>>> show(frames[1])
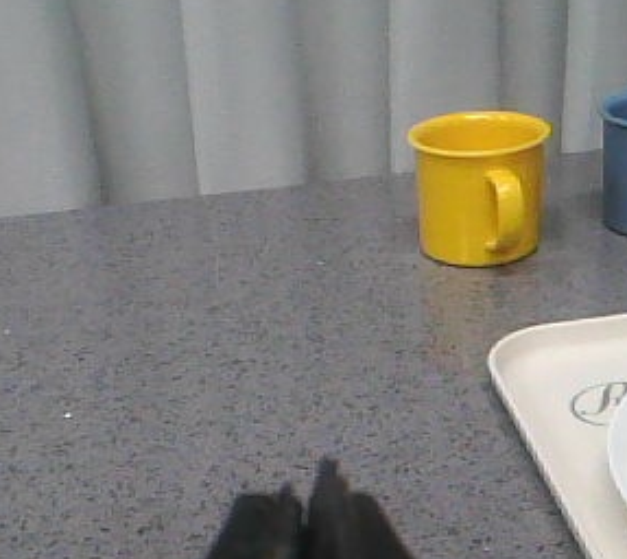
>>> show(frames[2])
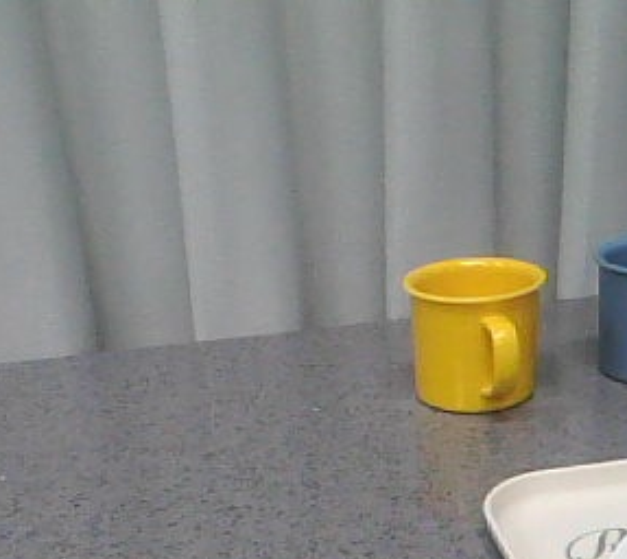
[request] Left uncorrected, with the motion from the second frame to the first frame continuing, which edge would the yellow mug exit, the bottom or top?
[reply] top
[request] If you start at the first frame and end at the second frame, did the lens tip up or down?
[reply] up
